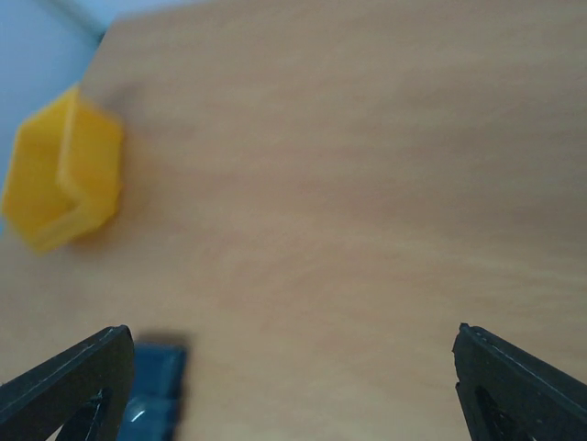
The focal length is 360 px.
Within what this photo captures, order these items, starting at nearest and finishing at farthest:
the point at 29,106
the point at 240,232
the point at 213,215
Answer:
1. the point at 240,232
2. the point at 213,215
3. the point at 29,106

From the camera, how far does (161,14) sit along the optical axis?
569 millimetres

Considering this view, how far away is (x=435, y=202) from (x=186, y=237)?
241 mm

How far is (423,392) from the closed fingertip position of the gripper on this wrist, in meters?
0.173

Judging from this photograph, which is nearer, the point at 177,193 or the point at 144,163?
the point at 177,193

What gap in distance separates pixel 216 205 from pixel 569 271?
0.290 meters

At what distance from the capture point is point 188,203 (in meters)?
0.388

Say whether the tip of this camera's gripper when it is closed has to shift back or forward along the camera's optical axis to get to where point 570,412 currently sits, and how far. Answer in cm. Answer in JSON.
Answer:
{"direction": "back", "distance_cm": 4.0}

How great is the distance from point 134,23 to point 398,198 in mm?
571

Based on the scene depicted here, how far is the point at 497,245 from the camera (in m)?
0.235

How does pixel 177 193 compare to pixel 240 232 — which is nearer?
pixel 240 232

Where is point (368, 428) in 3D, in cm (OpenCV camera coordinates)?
(5.1, 13.8, 23.4)

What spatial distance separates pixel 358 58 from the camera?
345 millimetres

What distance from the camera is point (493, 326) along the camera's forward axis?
0.724 ft

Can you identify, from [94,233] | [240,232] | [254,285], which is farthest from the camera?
[94,233]

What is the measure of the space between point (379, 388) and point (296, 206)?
157mm

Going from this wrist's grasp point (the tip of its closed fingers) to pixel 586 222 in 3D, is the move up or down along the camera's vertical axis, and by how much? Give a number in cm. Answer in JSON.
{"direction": "up", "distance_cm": 3.1}

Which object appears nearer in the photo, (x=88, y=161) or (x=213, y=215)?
(x=213, y=215)

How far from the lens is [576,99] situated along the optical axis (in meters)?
0.242

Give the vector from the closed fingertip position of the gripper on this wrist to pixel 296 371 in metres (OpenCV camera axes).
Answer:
(0.004, 0.081, 0.174)

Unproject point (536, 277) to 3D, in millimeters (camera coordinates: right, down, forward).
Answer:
(150, 37, 219)

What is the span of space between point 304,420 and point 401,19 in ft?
1.156

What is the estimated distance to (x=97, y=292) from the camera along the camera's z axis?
1.342 ft

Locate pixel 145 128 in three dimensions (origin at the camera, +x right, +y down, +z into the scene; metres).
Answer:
(-0.194, -0.119, 0.479)

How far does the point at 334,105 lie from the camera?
34.0 centimetres

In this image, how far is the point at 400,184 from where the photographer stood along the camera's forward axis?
0.923 ft

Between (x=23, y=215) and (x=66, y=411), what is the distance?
0.459 meters
